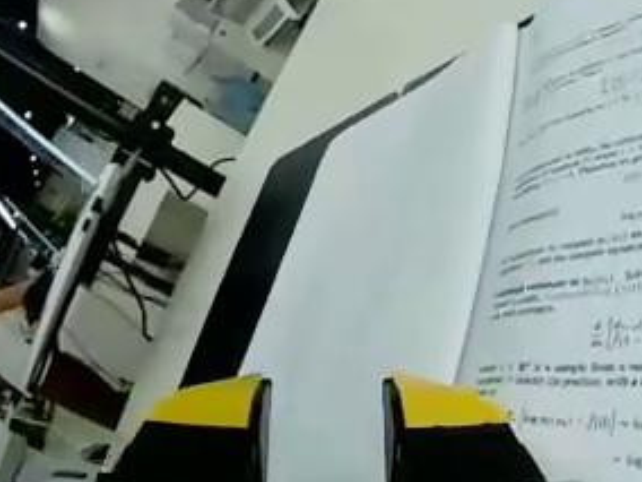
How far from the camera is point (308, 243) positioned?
306mm

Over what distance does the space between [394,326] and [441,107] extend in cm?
12.3

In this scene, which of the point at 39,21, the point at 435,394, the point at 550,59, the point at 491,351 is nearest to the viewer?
the point at 435,394

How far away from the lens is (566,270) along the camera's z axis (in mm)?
133

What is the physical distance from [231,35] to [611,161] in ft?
11.684

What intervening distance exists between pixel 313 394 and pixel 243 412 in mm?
132

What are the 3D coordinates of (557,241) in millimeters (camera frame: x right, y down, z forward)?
(76, 2, 140)

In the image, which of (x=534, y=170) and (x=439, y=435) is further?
(x=534, y=170)

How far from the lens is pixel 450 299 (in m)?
0.173

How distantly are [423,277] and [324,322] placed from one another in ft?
0.226

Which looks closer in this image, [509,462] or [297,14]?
[509,462]

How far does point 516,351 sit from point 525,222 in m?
0.047

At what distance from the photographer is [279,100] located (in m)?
0.573

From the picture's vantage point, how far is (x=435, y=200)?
0.693 feet

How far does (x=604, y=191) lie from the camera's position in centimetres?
13.1

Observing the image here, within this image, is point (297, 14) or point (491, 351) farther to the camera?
point (297, 14)

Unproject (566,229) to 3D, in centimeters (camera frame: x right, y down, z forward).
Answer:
(7.8, -0.2, 13.9)

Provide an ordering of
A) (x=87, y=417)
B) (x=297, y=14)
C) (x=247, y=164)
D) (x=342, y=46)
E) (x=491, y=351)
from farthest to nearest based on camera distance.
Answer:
1. (x=297, y=14)
2. (x=87, y=417)
3. (x=247, y=164)
4. (x=342, y=46)
5. (x=491, y=351)

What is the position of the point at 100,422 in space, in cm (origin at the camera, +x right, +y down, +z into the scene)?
(-104.0, 90.1, 200.8)

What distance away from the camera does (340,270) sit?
25.7 cm

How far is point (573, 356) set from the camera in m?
0.118

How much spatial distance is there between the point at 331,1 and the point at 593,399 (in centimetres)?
65.9

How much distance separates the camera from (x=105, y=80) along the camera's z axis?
4.180 m
